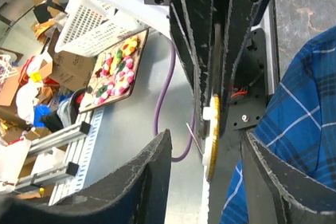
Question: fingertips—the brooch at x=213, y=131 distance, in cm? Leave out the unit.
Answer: 0.5

